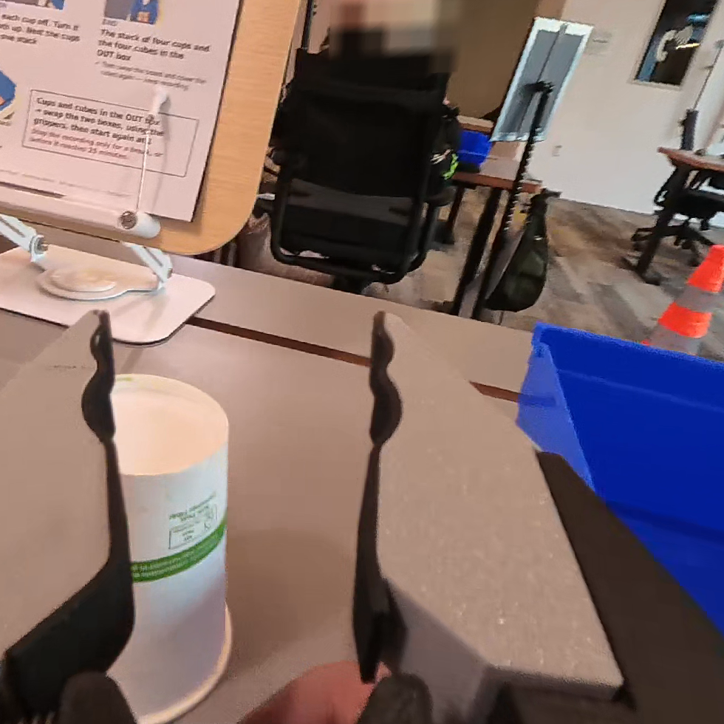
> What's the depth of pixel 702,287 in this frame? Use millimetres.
1762
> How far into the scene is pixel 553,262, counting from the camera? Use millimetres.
4344
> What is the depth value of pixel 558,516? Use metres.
0.087
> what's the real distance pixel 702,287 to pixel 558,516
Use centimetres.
187.4
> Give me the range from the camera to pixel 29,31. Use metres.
0.385
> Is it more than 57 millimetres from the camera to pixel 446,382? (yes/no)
yes
